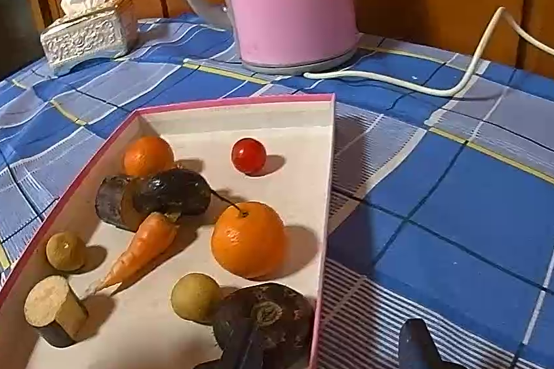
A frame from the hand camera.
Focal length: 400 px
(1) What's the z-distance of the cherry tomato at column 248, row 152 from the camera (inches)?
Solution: Around 10.8 in.
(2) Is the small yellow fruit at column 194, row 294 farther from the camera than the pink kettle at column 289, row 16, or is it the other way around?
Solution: The pink kettle is the more distant one.
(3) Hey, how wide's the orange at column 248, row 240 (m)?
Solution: I'd say 0.039 m.
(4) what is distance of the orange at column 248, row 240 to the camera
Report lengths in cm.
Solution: Roughly 19.8 cm.
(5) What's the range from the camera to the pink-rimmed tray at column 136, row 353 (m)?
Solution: Roughly 0.180 m.
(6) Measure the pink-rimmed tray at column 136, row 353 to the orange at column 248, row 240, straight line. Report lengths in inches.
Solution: Best guess: 3.3 in.
